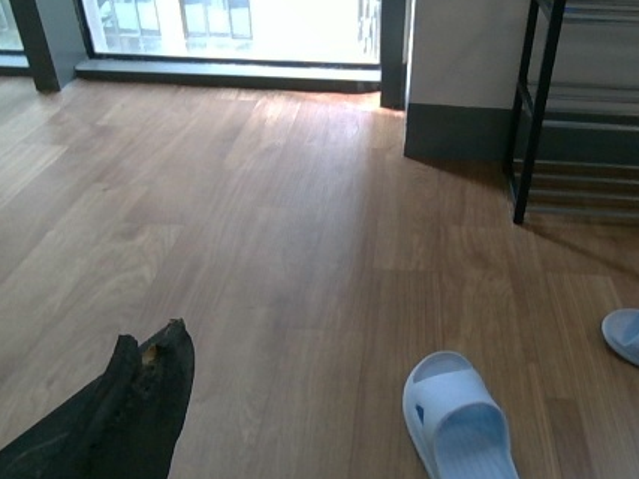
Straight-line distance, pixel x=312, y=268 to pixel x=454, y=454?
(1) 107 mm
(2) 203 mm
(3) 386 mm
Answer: (3)
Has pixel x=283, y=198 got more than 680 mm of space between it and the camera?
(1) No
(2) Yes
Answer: (2)
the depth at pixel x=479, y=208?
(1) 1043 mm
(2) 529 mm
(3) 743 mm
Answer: (1)
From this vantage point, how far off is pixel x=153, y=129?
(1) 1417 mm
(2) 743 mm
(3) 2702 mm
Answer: (1)
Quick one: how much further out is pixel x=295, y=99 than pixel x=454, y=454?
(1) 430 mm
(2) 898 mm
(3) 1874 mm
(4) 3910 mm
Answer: (2)
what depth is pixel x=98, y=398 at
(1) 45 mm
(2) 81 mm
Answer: (2)
